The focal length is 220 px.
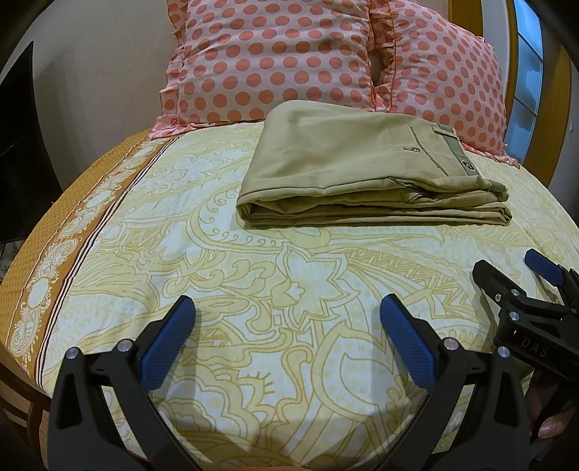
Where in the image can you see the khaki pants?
[347,163]

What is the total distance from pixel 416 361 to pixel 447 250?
11.3cm

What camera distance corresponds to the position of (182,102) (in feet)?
1.177

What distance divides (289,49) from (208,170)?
1.008 ft

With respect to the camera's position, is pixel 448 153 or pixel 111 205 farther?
pixel 448 153

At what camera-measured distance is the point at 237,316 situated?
110 millimetres

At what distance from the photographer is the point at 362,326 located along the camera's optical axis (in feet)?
0.343

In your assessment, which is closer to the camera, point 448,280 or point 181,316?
point 181,316

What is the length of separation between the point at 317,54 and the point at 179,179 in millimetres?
355

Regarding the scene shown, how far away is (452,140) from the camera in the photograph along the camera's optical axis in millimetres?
263

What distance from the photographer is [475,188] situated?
0.543 ft

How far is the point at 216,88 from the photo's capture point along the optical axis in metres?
0.339

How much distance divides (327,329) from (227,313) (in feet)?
0.175

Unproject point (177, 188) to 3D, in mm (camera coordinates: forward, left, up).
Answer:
(208, 117, 51)

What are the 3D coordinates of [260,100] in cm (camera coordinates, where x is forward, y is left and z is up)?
(36.0, 5.3, 25.7)

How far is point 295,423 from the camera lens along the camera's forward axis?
7.0 centimetres

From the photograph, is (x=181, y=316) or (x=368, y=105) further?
(x=368, y=105)

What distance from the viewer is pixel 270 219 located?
16.5 centimetres
